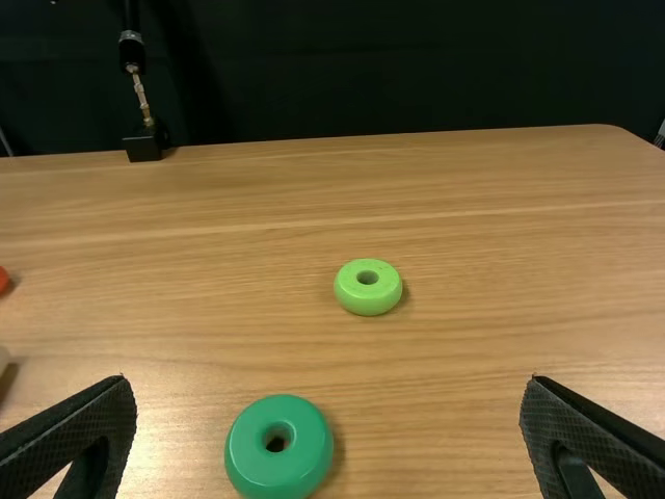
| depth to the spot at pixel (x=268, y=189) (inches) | 19 |
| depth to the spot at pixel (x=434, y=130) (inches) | 28 |
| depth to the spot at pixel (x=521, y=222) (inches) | 16 |
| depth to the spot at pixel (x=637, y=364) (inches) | 10 |
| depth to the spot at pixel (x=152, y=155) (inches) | 22 |
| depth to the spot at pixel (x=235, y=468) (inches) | 8 |
